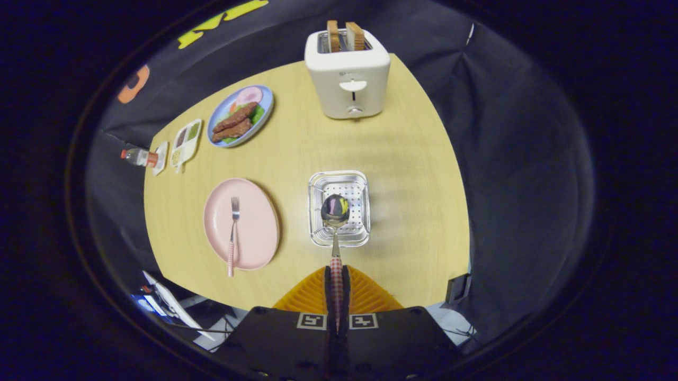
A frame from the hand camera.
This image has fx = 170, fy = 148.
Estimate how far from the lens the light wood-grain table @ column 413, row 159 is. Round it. 30 centimeters from the camera.
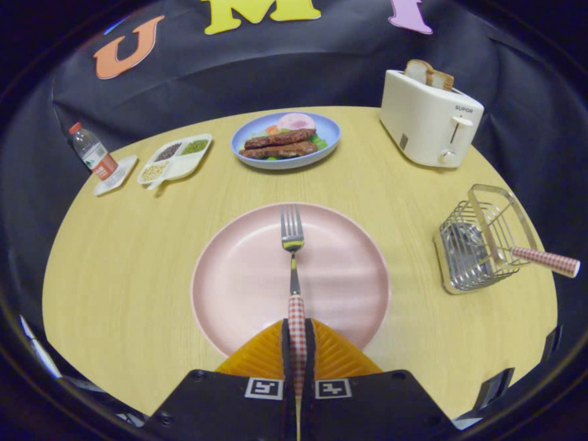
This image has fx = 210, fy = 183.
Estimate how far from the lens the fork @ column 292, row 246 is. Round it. 19 centimeters from the camera.
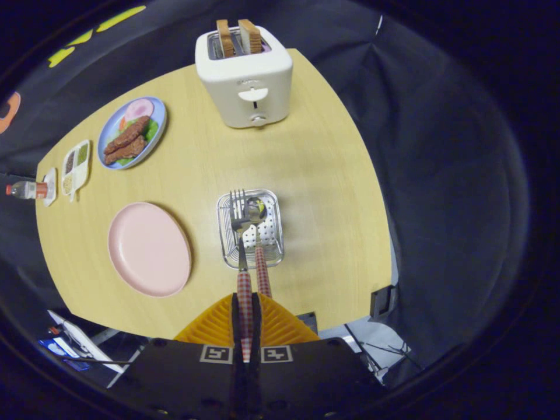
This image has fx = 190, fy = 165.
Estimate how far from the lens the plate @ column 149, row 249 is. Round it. 29 centimeters from the camera.
